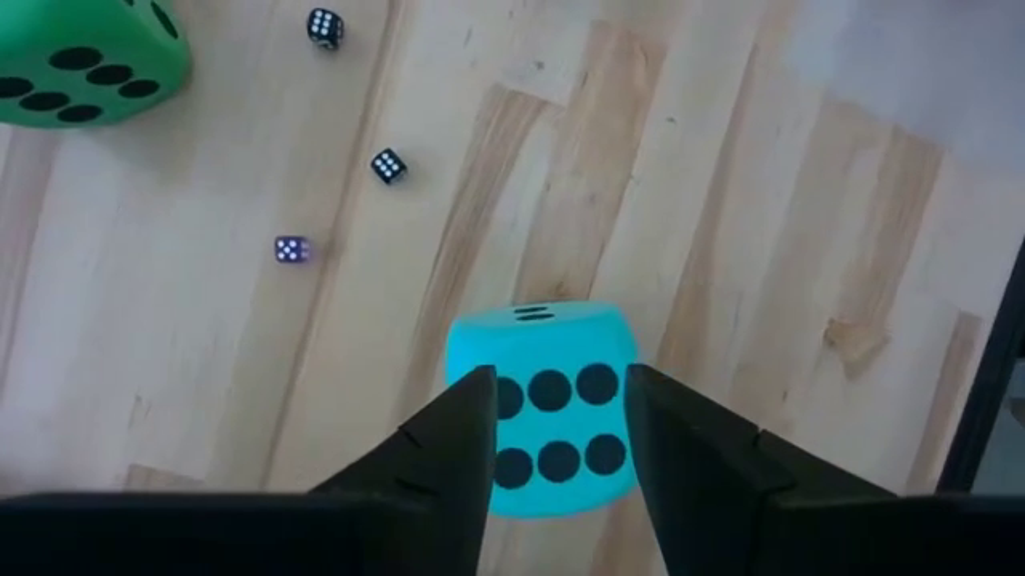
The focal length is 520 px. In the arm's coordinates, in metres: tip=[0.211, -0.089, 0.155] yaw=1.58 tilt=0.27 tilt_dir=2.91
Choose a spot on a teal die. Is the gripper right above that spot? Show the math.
Teal die: pixel (556, 346)
Spot straight below the gripper: (524, 313)
Offset right in the picture: about 0.011 m
Offset up in the picture: about -0.010 m
Picture right, in the arm's axes = (cos(yaw), sin(yaw)) = (cos(1.58), sin(1.58)) = (-0.009, 1.000)
Picture up, in the arm's axes = (-sin(yaw), cos(yaw)) = (-1.000, -0.009)
Move = offset right * picture right + offset up * picture up = 0.011 * (-0.009, 1.000) + (-0.010) * (-1.000, -0.009) = (0.010, 0.011) m
Target = tip + move = (0.211, -0.089) + (0.010, 0.011) = (0.221, -0.078) m
Distance to move = sqrt(0.010^2 + 0.011^2) = 0.015 m
Lined up (within 0.02 m)? 0.015 < 0.02, so yes
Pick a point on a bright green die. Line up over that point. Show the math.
Bright green die: pixel (93, 53)
Spot straight below the gripper: (524, 313)
Offset right in the picture: about -0.171 m
Offset up in the picture: about 0.106 m
Picture right, in the arm's axes = (cos(yaw), sin(yaw)) = (cos(1.58), sin(1.58)) = (-0.009, 1.000)
Picture up, in the arm's axes = (-sin(yaw), cos(yaw)) = (-1.000, -0.009)
Move = offset right * picture right + offset up * picture up = -0.171 * (-0.009, 1.000) + 0.106 * (-1.000, -0.009) = (-0.104, -0.172) m
Target = tip + move = (0.211, -0.089) + (-0.104, -0.172) = (0.107, -0.261) m
Distance to move = sqrt((-0.104)^2 + (-0.172)^2) = 0.201 m
Lined up before moving (within 0.02 m)? 0.201 >= 0.02, so no
